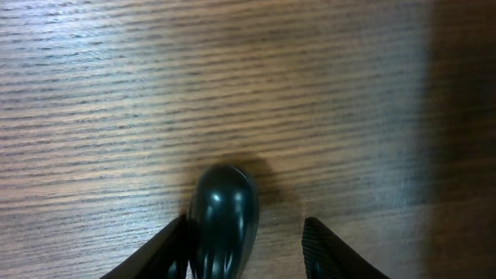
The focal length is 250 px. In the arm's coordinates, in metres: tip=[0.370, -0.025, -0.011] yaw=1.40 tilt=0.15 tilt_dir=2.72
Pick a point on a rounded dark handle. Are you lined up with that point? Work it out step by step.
Rounded dark handle: at (223, 213)
Going straight down, the gripper lands at: (245, 229)
Offset right in the image ~ -0.007 m
Offset up in the image ~ 0.015 m
Image right, in the arm's axes = (cos(yaw), sin(yaw)) = (cos(1.40), sin(1.40)) = (0.170, 0.985)
Image up, in the arm's axes = (-sin(yaw), cos(yaw)) = (-0.985, 0.170)
Move = offset right * image right + offset up * image up = -0.007 * (0.170, 0.985) + 0.015 * (-0.985, 0.170) = (-0.016, -0.004) m
Target = tip + move = (0.370, -0.025) + (-0.016, -0.004) = (0.354, -0.029) m
Distance to move = sqrt((-0.016)**2 + (-0.004)**2) = 0.016 m
Lined up (within 0.02 m)? 0.016 < 0.02, so yes
